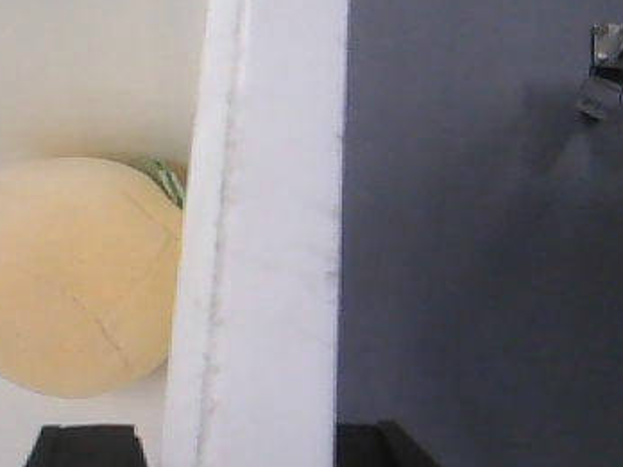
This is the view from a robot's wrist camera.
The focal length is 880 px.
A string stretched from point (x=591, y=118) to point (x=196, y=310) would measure 133 cm.
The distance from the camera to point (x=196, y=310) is 11 cm.
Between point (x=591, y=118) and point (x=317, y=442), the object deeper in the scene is point (x=591, y=118).
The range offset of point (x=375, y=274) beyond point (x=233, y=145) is 113 cm.
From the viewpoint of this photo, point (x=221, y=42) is 13 cm away.
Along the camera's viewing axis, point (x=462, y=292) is 124 cm out.
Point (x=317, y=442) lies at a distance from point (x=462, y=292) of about 117 cm.
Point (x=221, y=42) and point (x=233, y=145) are 2 cm apart.
